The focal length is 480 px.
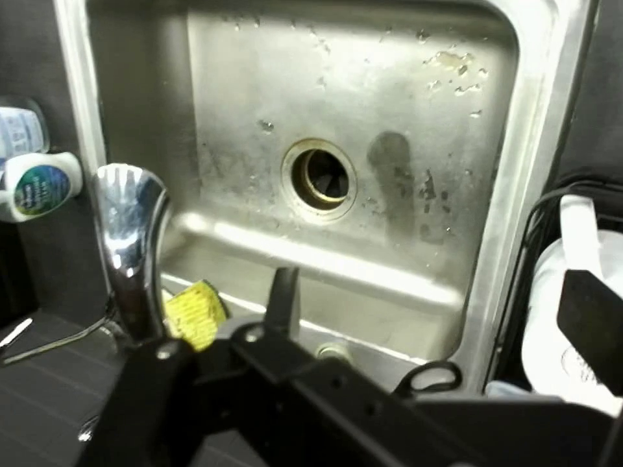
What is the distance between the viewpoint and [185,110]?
2.251 ft

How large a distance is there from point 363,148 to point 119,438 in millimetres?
534

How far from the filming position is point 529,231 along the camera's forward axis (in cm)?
33.0

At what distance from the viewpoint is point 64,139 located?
649 mm

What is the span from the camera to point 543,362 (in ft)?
0.877

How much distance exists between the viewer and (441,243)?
584 millimetres

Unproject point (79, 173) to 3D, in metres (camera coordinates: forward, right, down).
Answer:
(0.656, -0.307, -0.080)

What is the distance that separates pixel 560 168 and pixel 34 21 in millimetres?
608

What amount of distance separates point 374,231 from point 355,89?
0.599ft

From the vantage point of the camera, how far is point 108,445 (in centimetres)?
8.2

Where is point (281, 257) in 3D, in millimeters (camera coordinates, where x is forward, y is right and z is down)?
(695, -42, 34)

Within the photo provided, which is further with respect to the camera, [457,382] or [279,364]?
[457,382]

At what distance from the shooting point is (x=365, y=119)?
1.878 feet

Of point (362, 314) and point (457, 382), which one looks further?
point (362, 314)

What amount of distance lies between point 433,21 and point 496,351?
33.8 centimetres

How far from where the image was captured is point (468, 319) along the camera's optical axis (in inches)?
17.99

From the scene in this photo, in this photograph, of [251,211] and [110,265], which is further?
[251,211]

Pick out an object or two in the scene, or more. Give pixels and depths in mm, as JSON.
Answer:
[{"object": "sink", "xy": [342, 85], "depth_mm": 569}]
